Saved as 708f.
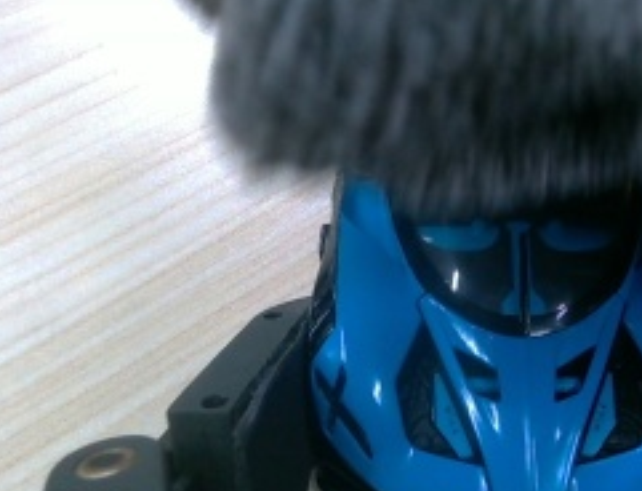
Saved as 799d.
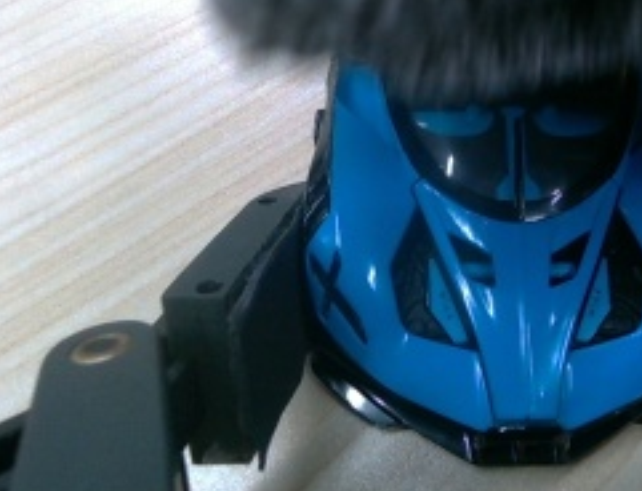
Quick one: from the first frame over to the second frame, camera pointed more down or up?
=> down
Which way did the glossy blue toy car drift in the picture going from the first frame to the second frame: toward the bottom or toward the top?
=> toward the top
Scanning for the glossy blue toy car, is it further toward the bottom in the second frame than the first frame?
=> no
